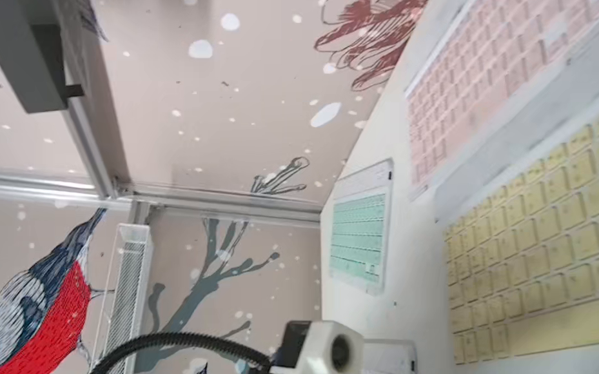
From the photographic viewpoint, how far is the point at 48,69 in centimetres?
39.3

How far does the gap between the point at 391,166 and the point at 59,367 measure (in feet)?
2.090

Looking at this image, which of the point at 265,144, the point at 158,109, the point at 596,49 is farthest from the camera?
the point at 265,144

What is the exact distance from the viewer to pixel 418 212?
0.424 m

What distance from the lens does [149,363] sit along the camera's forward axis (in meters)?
0.746

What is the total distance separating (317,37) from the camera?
1.874ft

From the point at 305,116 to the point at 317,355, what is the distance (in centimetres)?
48.3

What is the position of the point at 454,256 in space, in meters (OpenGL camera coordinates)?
(0.119, -0.051, -0.330)

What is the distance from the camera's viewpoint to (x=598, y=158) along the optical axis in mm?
214

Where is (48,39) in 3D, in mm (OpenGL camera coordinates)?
(-207, 111, -372)

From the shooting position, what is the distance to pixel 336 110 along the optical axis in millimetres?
678

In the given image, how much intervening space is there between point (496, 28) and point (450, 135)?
3.22 inches

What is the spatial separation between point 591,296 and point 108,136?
724 millimetres

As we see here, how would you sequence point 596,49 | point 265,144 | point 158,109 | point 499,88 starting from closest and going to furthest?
1. point 596,49
2. point 499,88
3. point 158,109
4. point 265,144

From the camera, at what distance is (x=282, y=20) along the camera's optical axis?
55.6cm

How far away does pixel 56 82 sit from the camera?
1.345 ft

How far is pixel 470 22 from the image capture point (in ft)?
1.202

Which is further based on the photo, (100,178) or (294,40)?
(100,178)

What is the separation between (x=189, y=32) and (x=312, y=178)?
0.347 meters

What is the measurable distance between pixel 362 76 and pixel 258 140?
8.42 inches

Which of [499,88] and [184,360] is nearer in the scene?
[499,88]

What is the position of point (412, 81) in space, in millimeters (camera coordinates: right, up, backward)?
(118, 100, -466)
